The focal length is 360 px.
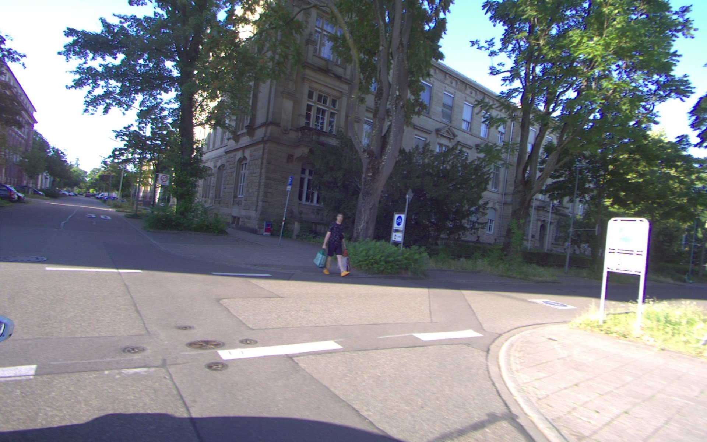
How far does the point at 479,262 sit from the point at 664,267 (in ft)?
131

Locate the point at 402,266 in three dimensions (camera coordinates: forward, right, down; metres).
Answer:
(13.01, 1.71, 1.21)

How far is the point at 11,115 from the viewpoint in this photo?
2262cm

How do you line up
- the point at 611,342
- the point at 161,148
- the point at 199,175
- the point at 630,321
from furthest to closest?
the point at 161,148, the point at 199,175, the point at 630,321, the point at 611,342

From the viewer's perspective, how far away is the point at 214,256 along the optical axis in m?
12.2

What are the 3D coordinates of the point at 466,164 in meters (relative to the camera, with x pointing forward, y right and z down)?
(17.79, 5.44, -3.11)

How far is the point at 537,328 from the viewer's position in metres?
7.72

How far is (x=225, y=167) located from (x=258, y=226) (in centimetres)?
1275

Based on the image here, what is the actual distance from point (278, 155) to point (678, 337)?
2125cm

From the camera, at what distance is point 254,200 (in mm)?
24230

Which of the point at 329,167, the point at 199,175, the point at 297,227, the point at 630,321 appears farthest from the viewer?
the point at 297,227

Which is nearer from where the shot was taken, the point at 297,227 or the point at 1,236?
the point at 1,236

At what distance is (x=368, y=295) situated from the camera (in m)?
8.37

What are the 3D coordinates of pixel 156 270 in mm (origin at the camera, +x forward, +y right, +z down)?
(8016, -4387, 841)

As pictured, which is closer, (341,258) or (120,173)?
(341,258)

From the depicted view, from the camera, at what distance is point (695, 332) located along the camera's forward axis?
6.87m

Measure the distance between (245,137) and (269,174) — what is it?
5.05m

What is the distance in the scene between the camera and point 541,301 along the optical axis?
37.3ft

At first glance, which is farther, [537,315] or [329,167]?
[329,167]

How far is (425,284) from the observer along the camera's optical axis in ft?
39.5

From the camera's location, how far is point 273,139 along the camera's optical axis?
2330 cm

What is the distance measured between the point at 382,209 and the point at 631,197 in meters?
17.2

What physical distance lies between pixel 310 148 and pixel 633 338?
65.1 ft
